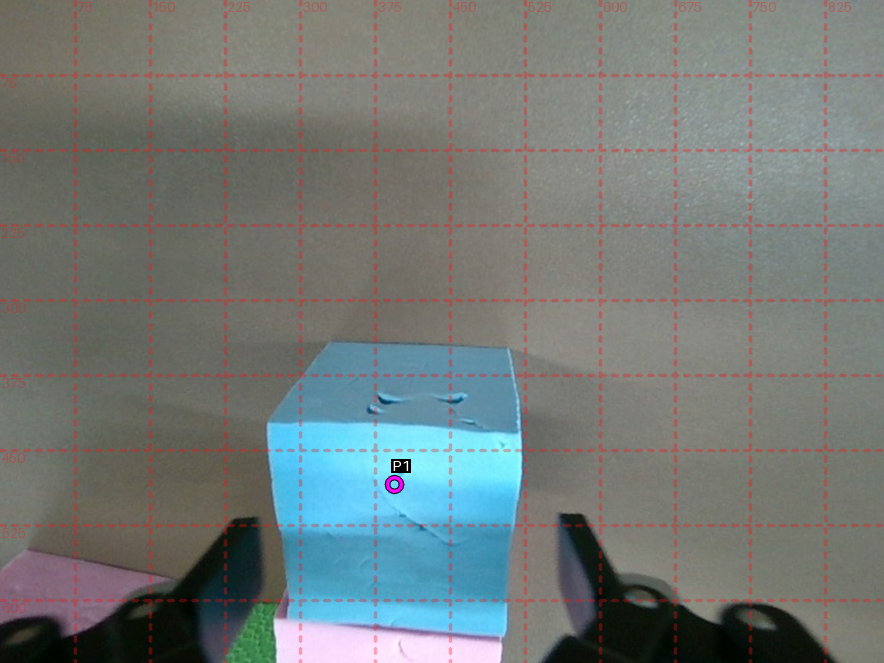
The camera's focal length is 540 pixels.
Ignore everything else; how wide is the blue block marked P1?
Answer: 0.059 meters
